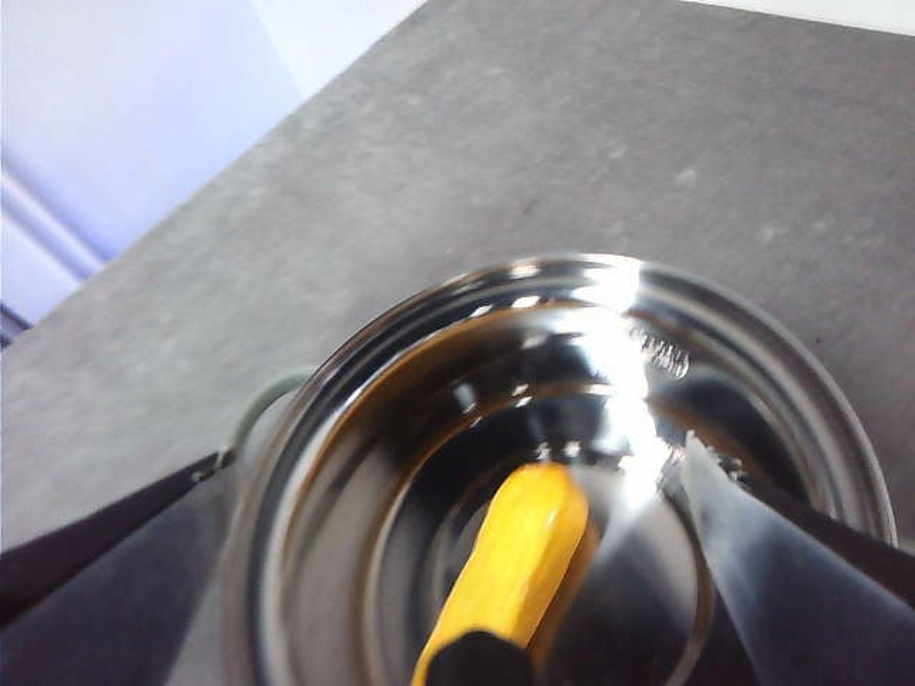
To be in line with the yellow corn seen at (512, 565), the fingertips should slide 0.018 m right.
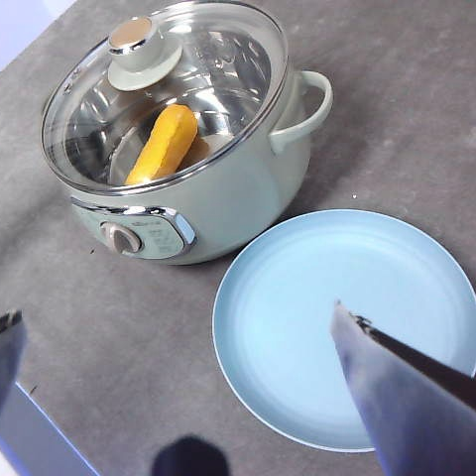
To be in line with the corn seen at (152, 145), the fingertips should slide 0.031 m left.
